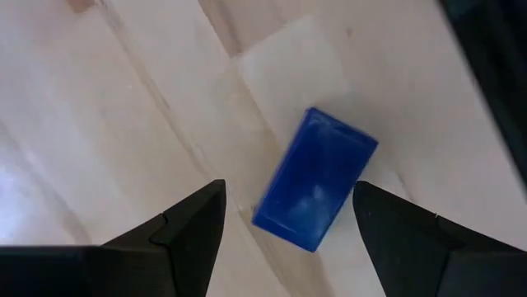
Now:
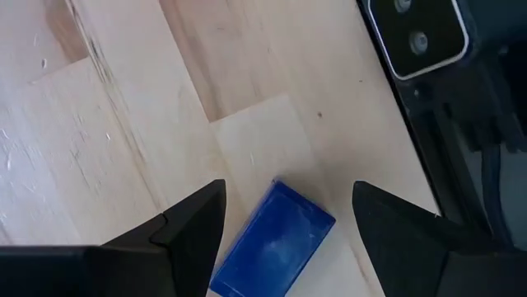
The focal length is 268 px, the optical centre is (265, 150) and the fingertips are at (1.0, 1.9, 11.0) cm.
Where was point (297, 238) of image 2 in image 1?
[337, 167]
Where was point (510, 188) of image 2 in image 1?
out of view
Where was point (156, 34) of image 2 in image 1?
out of view
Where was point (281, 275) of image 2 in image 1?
[320, 211]
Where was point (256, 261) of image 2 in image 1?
[296, 195]
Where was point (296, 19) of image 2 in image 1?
out of view
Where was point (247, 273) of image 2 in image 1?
[289, 206]
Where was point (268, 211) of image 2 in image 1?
[302, 144]
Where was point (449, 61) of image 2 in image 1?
out of view
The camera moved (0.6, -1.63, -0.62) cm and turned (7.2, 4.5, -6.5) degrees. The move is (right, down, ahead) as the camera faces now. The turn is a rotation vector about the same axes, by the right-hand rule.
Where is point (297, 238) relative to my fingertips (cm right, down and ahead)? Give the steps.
Match in image 1: (337, 167)
Lens distortion: small
Corrected for the turn = (337, 167) rotated by (-7.2, -4.5, 6.5) degrees = (312, 208)
Disparity in y = 208 − 238 = -30 px
Pixels from centre = 208 − 150 = 58 px
Depth = (focal length × move down − pixels from centre × move ahead) / disparity = (268 × (-1.63) − 58 × (-0.62)) / (-30) = (-436.84 − (-35.96)) / (-30) = -400.88 / (-30) = 13.4 cm
Right of the camera = (x − centre x) × depth / focal length = (297 − 265) × 13.4 / 268 = 1.6 cm
Down from the camera = (y − centre y) × depth / focal length = (238 − 150) × 13.4 / 268 = 4.4 cm
Offset = (right, down, depth) − fingertips = (1.6, 4.4, 13.4) − (1.0, 1.9, 11.0) = (0.6, 2.5, 2.4) cm
Between the fingers? no
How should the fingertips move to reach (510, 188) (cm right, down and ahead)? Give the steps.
Match in image 1: out of view, so can't triangulate
Depth by eye ≈ 12.4 cm
Right of the camera ≈ 11.5 cm
Down from the camera ≈ 1.8 cm
Offset = (right, down, depth) − fingertips = (11.5, 1.8, 12.4) − (1.0, 1.9, 11.0) = (10.5, -0.1, 1.4) cm
Between the fingers? no
